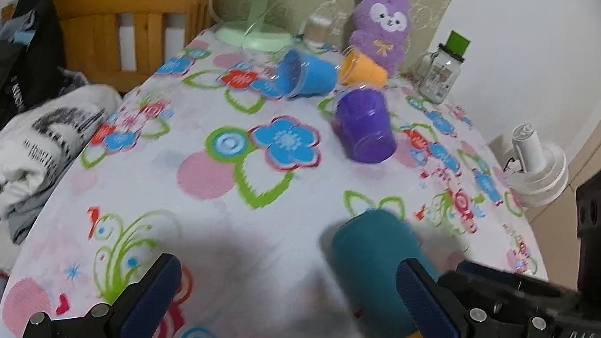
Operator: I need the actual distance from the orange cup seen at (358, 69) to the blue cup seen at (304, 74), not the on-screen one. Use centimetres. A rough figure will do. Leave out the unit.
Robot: 14
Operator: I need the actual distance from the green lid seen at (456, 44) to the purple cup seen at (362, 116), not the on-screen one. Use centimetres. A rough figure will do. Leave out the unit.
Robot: 41
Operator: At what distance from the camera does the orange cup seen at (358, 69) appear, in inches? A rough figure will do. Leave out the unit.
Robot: 16
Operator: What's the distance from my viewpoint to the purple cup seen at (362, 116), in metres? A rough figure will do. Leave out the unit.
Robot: 0.28
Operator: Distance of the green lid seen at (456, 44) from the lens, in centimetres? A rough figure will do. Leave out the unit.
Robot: 43
